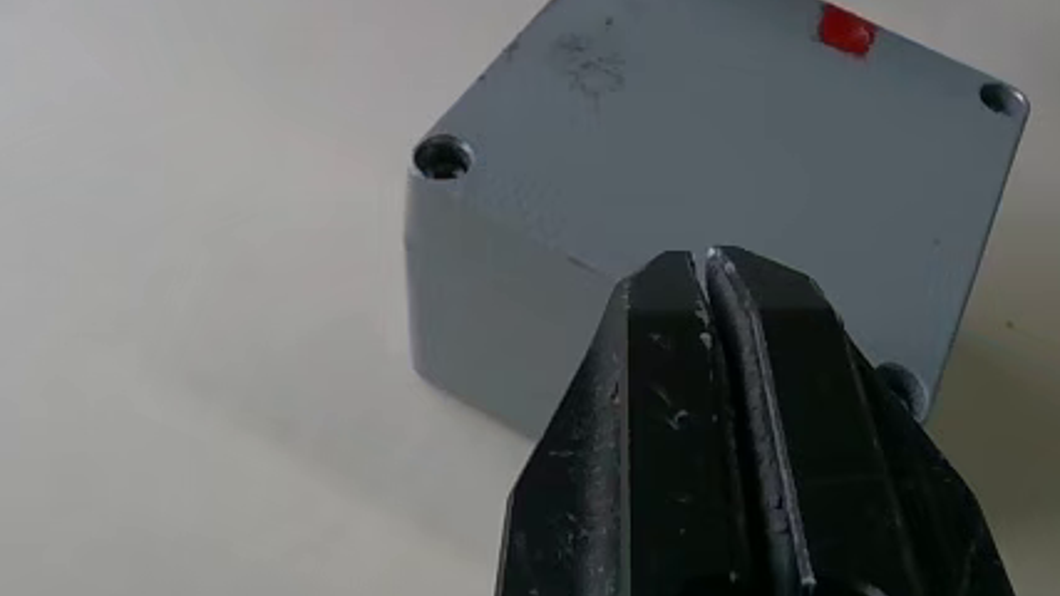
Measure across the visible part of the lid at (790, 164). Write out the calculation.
Physical size ≈ 7.5 cm
Opposite edges: (497, 61), (987, 233)
Size in pixels = sqrt((987 - 497)^2 + (233 - 61)^2) = 519 px
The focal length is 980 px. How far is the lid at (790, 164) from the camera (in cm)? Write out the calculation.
Depth = focal length * physical size / size in pixels = 980 * 7.5 / 519 = 14.2 cm
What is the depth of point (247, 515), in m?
0.146
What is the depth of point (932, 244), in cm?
13.5
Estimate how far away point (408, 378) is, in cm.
16.6
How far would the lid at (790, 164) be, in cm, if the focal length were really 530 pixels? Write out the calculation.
Depth = focal length * physical size / size in pixels = 530 * 7.5 / 519 = 7.7 cm
